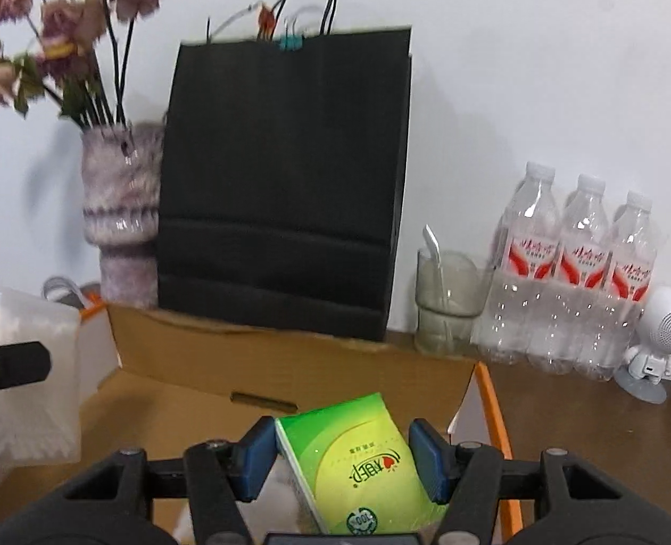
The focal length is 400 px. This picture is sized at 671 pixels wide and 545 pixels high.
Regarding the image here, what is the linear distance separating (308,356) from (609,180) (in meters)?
0.394

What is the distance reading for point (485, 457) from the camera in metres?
0.083

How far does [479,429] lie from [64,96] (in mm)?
567

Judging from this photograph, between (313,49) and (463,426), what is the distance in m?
0.354

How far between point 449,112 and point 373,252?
0.200 metres

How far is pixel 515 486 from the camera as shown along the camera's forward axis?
8.2 cm

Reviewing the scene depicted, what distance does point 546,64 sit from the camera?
14.25 inches

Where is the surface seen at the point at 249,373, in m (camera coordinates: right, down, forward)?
(-0.070, 0.081, 0.310)

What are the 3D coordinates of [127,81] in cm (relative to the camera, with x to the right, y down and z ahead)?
(-31.2, -30.4, 49.4)

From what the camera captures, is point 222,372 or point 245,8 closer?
point 222,372

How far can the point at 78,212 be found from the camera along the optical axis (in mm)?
589

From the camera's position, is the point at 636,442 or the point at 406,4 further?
the point at 406,4

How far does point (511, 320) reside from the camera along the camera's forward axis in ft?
1.349

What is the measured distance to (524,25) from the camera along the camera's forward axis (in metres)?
0.354

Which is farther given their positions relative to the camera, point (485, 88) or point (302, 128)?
point (485, 88)

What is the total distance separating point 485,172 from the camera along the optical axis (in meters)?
0.421

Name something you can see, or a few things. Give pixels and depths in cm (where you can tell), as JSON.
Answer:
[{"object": "black paper bag", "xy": [284, 189], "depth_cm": 37.0}, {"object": "green tissue pack", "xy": [370, 468]}, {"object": "glass", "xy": [447, 300]}]

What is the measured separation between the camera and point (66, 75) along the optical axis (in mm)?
315
